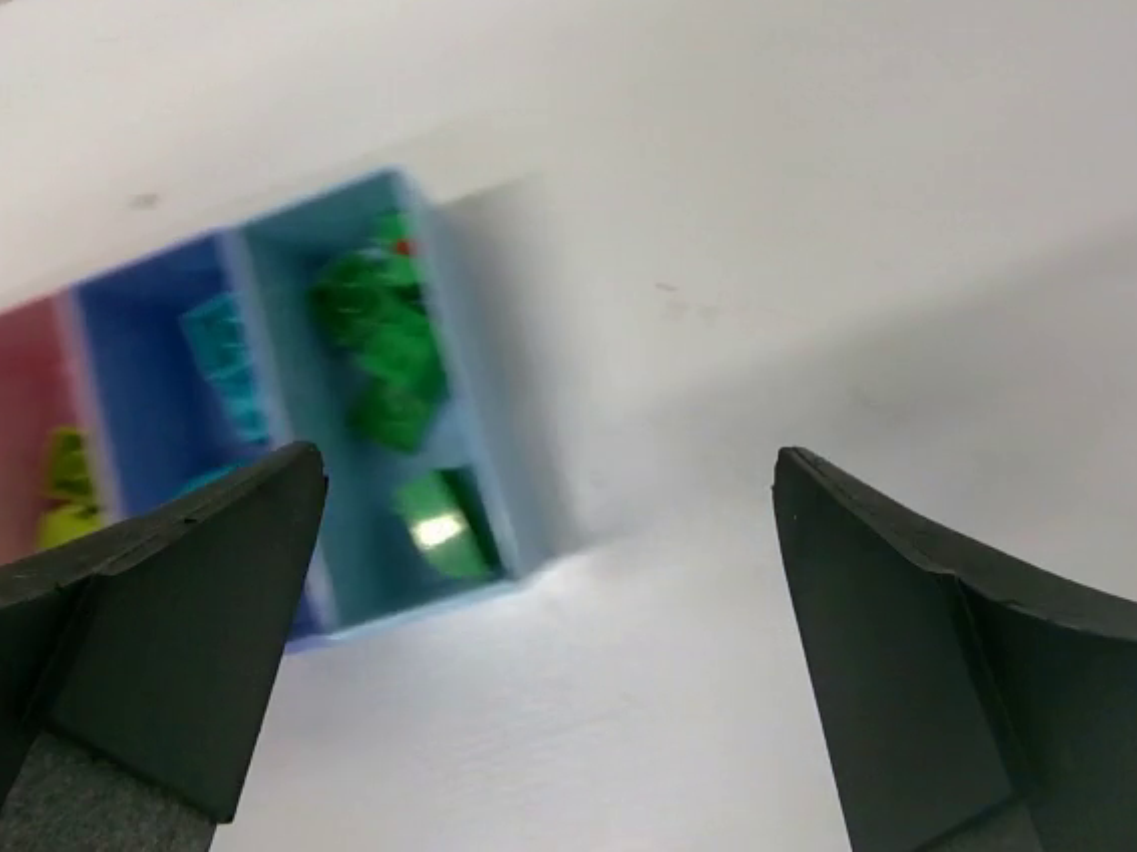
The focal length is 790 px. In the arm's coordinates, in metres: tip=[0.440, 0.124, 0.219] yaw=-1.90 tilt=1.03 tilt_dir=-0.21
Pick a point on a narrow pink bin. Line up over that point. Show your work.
Narrow pink bin: at (3, 375)
Where the gripper would land: (656, 477)
Offset right in the picture ≈ -0.293 m
Offset up in the picture ≈ 0.046 m
Picture right, in the arm's axes = (cos(yaw), sin(yaw)) = (cos(-1.90), sin(-1.90)) = (-0.323, -0.946)
Picture up, in the arm's axes = (-sin(yaw), cos(yaw)) = (0.946, -0.323)
Move = offset right × picture right + offset up × picture up = -0.293 × (-0.323, -0.946) + 0.046 × (0.946, -0.323) = (0.138, 0.262) m
Target = tip + move = (0.440, 0.124) + (0.138, 0.262) = (0.578, 0.386) m
Length of the move = √(0.138² + 0.262²) = 0.296 m
Lined up already (within 0.02 m)? 0.296 ≥ 0.02, so no
